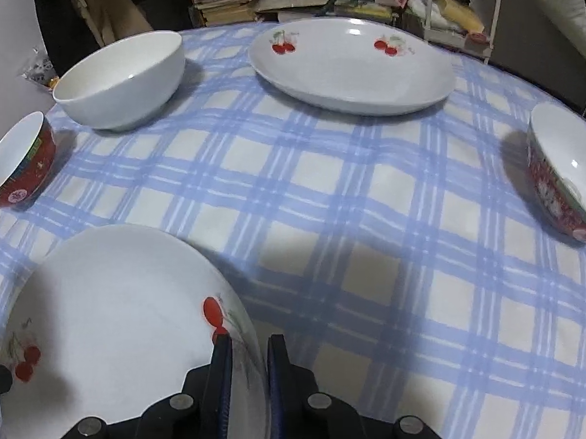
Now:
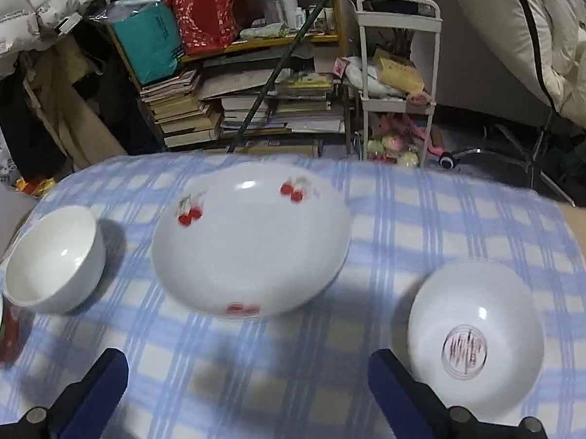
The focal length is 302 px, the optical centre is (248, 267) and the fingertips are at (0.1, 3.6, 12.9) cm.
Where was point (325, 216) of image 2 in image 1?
[423, 66]
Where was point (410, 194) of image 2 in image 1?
[494, 78]
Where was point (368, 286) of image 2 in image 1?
[472, 122]
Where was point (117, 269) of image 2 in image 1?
[192, 91]
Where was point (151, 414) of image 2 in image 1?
[239, 209]
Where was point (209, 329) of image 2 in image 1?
[316, 127]
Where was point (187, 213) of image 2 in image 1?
[281, 44]
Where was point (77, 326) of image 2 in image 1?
[134, 140]
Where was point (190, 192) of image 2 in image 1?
[283, 30]
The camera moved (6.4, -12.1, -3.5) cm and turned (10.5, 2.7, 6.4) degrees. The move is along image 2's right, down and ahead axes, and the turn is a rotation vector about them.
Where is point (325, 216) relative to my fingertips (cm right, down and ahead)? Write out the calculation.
Match in image 1: (423, 66)
Lens distortion: too large to triangulate
Estimated depth ~ 28.3 cm
Right of the camera ~ 7.5 cm
Down from the camera ~ -4.9 cm
From the fingertips = (right, down, depth) - fingertips = (7.5, -4.9, 28.3) - (0.1, 3.6, 12.9) = (7.4, -8.5, 15.4) cm
Would the fingertips close on that exact spot? no
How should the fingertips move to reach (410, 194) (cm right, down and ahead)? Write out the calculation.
Match in image 1: (494, 78)
Lens distortion: too large to triangulate
Estimated depth ~ 28.3 cm
Right of the camera ~ 17.4 cm
Down from the camera ~ -7.8 cm
From the fingertips = (right, down, depth) - fingertips = (17.4, -7.8, 28.3) - (0.1, 3.6, 12.9) = (17.3, -11.4, 15.4) cm
Would the fingertips close on that exact spot? no
